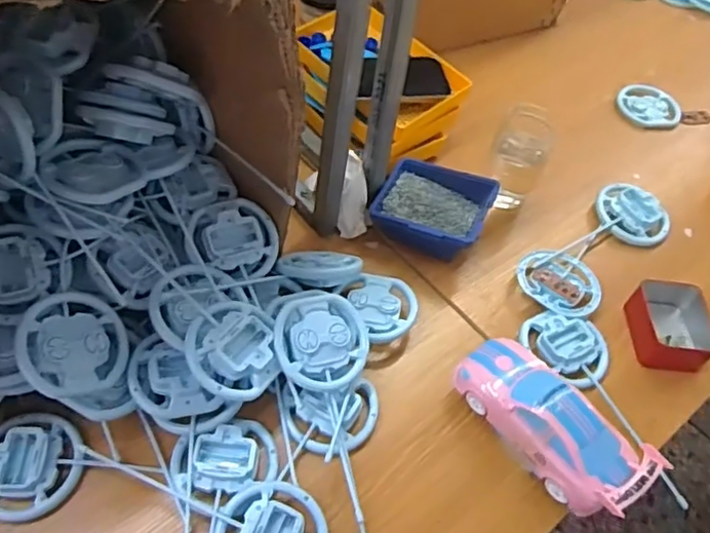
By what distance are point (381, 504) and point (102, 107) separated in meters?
0.500

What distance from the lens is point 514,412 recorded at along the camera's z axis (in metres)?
0.626

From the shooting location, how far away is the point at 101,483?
62.1 cm

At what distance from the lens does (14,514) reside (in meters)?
0.587

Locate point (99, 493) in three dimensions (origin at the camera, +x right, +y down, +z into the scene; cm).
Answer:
(-25.4, 22.4, 61.7)

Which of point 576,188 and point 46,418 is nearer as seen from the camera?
point 46,418

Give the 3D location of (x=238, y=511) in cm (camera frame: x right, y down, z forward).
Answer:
(-11.0, 23.2, 59.3)

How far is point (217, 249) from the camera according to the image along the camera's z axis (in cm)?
69.0

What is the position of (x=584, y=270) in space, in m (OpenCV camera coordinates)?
(0.288, 0.005, 0.801)

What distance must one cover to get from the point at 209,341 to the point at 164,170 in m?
0.204

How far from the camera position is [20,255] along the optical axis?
0.605 m

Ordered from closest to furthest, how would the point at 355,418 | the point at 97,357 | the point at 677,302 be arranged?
the point at 97,357
the point at 355,418
the point at 677,302

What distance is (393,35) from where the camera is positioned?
634mm

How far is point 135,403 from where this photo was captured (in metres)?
0.631

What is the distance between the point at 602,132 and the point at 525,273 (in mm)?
336

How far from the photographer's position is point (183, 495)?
605mm

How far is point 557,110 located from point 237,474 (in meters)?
0.732

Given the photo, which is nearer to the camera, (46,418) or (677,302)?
(46,418)

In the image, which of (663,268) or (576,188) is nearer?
(663,268)

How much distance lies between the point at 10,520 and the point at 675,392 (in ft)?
2.315

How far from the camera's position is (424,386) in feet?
2.348

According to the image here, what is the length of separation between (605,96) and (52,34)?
0.816 metres

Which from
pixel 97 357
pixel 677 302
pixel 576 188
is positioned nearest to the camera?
pixel 97 357
